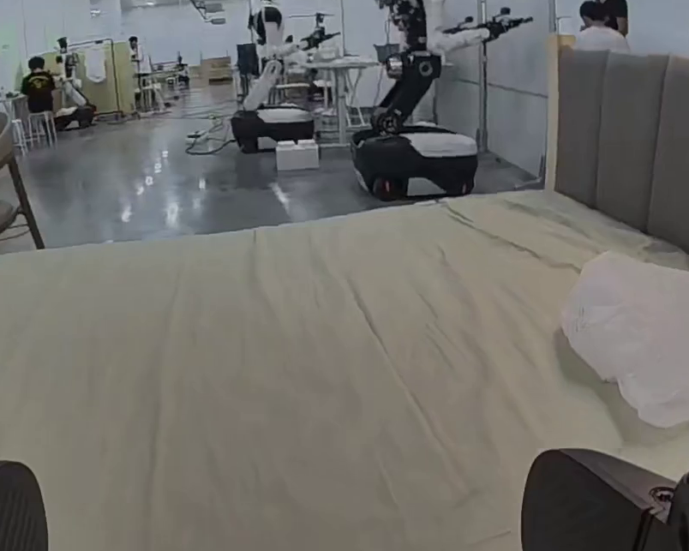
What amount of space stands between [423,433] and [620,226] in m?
0.685

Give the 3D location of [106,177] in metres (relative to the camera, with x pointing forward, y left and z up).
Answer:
(3.769, 2.028, 0.817)

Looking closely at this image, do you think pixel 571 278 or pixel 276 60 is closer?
pixel 571 278

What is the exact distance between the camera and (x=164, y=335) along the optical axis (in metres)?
0.623

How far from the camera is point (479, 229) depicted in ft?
3.048

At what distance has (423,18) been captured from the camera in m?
2.340

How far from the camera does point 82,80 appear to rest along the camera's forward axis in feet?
20.151

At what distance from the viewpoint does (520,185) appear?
2.814 metres

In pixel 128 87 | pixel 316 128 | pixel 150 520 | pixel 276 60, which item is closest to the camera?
pixel 150 520

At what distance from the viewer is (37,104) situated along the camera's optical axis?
5.506m

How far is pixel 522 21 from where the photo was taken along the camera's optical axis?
2310 millimetres

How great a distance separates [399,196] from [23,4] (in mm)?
7020

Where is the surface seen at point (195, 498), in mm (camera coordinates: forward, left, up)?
(384, 124, -196)

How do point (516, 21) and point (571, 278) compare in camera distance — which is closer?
point (571, 278)

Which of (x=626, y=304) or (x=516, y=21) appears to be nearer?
(x=626, y=304)

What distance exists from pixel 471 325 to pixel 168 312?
427 mm

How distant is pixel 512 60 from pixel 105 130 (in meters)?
5.389

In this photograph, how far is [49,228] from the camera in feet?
9.006

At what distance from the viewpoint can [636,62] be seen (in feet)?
2.542

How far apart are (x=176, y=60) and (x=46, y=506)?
24.304ft

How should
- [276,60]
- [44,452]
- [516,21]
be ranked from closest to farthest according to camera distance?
[44,452] → [516,21] → [276,60]

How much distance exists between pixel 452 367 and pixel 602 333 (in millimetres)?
176

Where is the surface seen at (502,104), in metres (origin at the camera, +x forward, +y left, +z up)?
(3.120, -1.111, 1.146)
